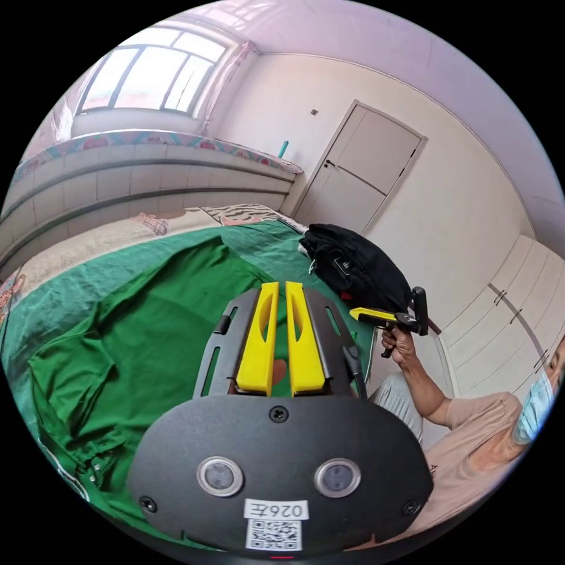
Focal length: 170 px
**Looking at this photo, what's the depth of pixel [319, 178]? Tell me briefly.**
About 2.841 m from the camera.

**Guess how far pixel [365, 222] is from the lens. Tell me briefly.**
Around 2.822 m.

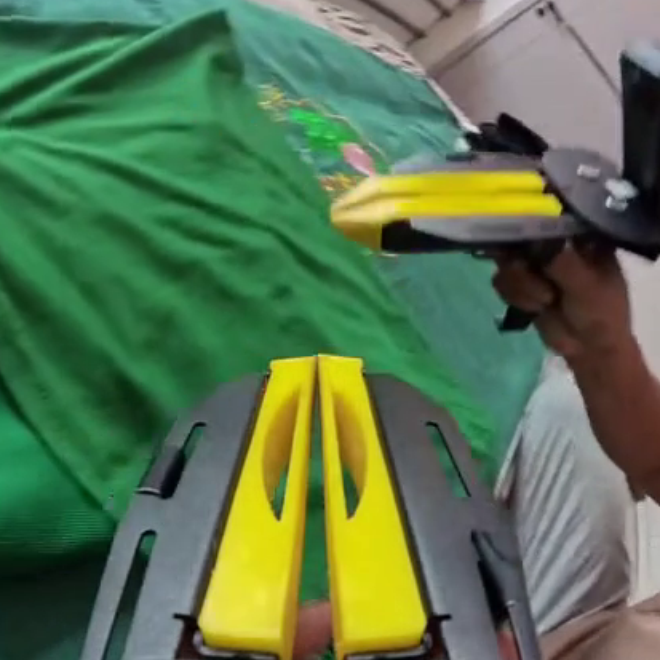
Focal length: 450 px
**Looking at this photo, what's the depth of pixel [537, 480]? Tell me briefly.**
About 0.840 m from the camera.

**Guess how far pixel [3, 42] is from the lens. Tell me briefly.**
Around 0.365 m.

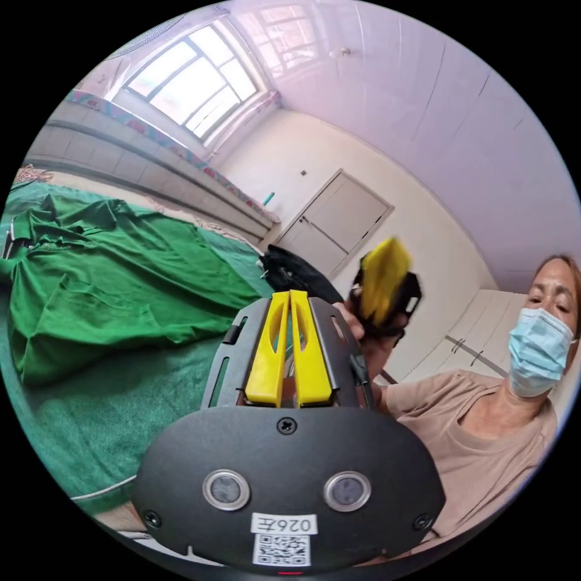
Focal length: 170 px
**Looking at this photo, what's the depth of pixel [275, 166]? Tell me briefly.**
About 3.569 m from the camera.

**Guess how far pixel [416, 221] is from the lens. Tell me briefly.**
Around 2.942 m.

